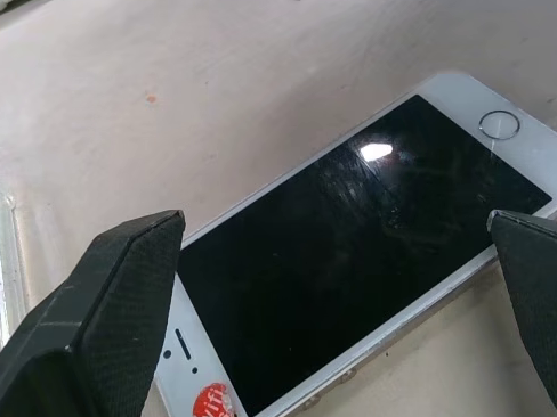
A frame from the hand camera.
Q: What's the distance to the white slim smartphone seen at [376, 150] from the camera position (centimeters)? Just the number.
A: 12.8
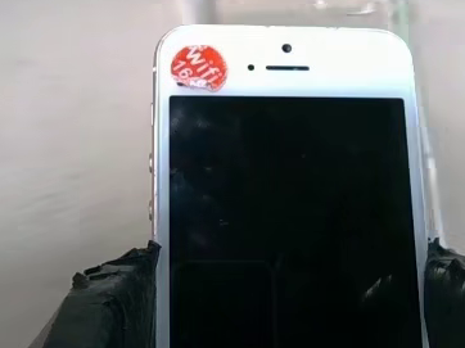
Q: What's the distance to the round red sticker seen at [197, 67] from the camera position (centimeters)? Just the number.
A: 11.1
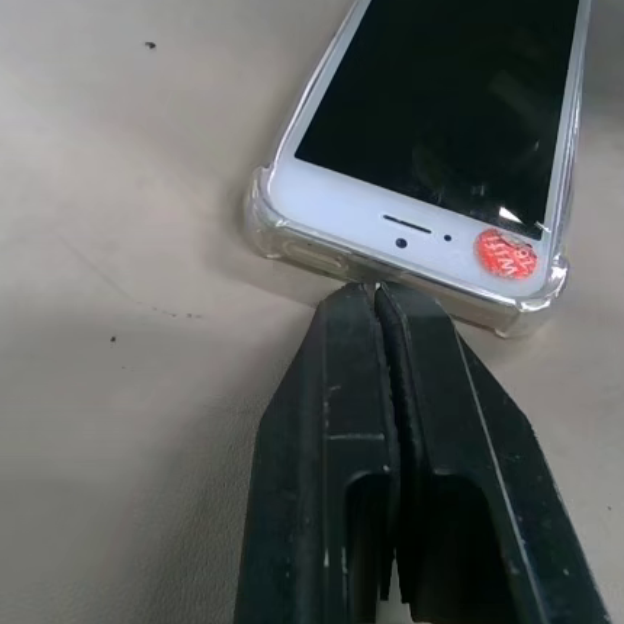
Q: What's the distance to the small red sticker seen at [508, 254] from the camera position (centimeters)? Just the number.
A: 10.8
